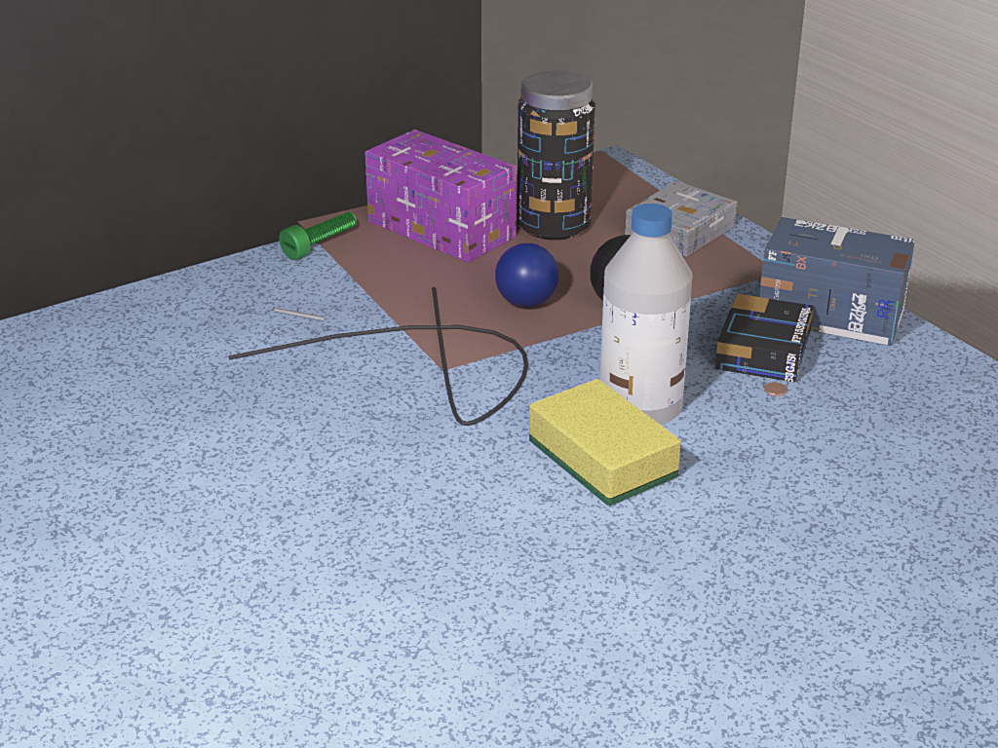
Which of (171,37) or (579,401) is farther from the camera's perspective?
(171,37)

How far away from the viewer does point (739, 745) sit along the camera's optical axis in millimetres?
940

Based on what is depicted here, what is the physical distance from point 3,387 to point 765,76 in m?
2.921

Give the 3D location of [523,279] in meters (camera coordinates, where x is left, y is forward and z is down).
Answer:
(-0.021, 1.347, -0.082)

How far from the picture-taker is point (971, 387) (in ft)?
4.185

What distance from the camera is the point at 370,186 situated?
1500 mm

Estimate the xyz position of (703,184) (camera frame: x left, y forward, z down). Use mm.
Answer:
(-440, 3364, -408)

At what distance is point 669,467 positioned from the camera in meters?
1.157

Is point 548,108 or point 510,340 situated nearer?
point 510,340

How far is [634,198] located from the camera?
1.570m

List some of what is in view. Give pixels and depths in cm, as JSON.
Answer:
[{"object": "box", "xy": [441, 195], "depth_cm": 143.8}]

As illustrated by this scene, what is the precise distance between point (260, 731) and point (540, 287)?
530 mm

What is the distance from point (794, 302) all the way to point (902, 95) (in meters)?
0.447

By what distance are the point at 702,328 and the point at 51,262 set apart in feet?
2.436

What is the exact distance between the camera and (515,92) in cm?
380.2

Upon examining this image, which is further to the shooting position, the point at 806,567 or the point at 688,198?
the point at 688,198

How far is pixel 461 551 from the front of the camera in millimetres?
1096

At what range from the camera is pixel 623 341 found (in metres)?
1.192
